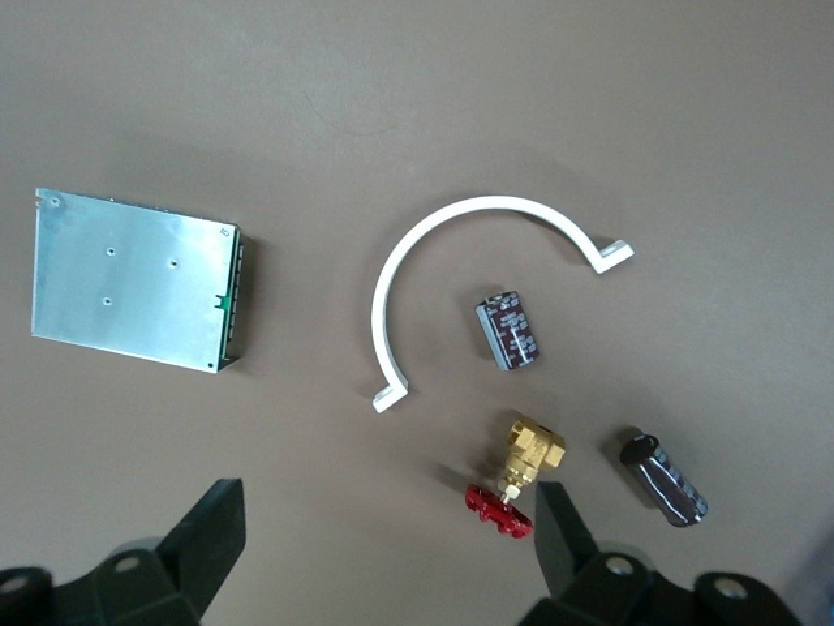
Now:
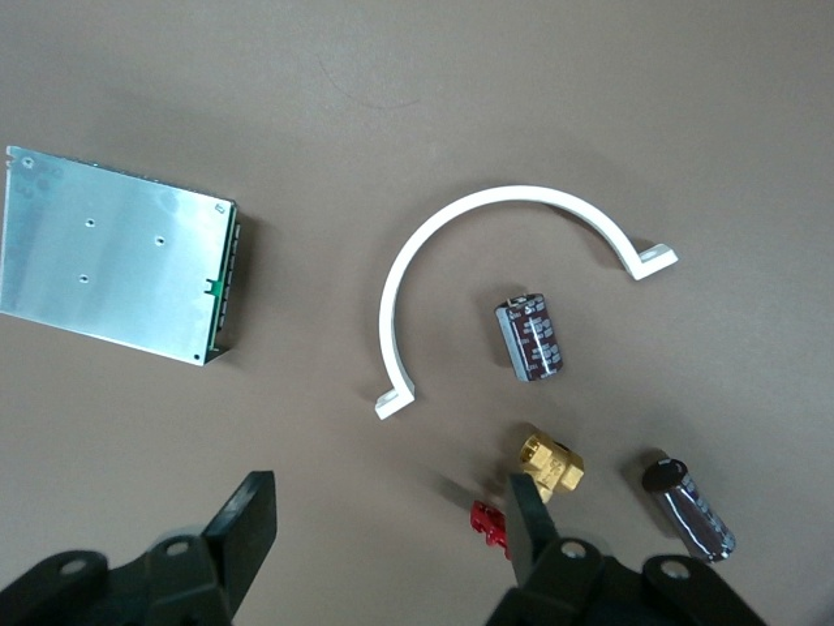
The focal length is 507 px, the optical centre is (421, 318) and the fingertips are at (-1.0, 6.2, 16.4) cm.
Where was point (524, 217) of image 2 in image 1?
[496, 223]
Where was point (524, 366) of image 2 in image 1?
[504, 357]
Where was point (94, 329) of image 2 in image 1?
[117, 346]
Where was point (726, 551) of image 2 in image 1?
[699, 514]
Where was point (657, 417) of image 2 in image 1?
[629, 397]
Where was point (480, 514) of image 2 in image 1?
[473, 495]
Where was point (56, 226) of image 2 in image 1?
[81, 256]
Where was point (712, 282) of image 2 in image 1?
[668, 271]
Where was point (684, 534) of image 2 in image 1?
[661, 501]
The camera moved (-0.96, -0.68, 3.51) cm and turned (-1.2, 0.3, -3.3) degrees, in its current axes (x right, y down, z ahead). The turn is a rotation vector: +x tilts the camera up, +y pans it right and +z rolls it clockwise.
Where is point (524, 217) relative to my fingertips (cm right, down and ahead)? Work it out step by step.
In image 1: (496, 223)
Lens distortion: small
With the camera's turn undone = (496, 223) rotated by (1.2, -0.3, 3.3) degrees = (499, 216)
Shift in x = 499 - 524 = -25 px
Pixels from centre = 499 - 421 = 78 px
Depth = (focal length × move right - pixels from centre × move ahead) / shift = (507 × (-0.96) - 78 × 3.51) / (-25) = (-486.72 - 273.78) / (-25) = -760.5 / (-25) = 30.4 cm
Right of the camera = (x - centre x) × depth / focal length = (524 - 421) × 30.4 / 507 = 6.2 cm
Down from the camera = (y - centre y) × depth / focal length = (217 - 318) × 30.4 / 507 = -6.1 cm
From the fingertips = (right, down, depth) - fingertips = (6.2, -6.1, 30.4) - (-1.0, 6.2, 16.4) = (7.2, -12.3, 14.0) cm
If I closed now, would that point be between the fingertips? no
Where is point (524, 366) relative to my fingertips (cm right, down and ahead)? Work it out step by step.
In image 1: (504, 357)
Lens distortion: small
With the camera's turn undone = (504, 357) rotated by (1.2, -0.3, 3.3) degrees = (499, 351)
Shift in x = 499 - 524 = -25 px
Pixels from centre = 499 - 421 = 78 px
Depth = (focal length × move right - pixels from centre × move ahead) / shift = (507 × (-0.96) - 78 × 3.51) / (-25) = (-486.72 - 273.78) / (-25) = -760.5 / (-25) = 30.4 cm
Right of the camera = (x - centre x) × depth / focal length = (524 - 421) × 30.4 / 507 = 6.2 cm
Down from the camera = (y - centre y) × depth / focal length = (366 - 318) × 30.4 / 507 = 2.9 cm
From the fingertips = (right, down, depth) - fingertips = (6.2, 2.9, 30.4) - (-1.0, 6.2, 16.4) = (7.2, -3.3, 14.0) cm
If I closed now, would that point be between the fingertips? no
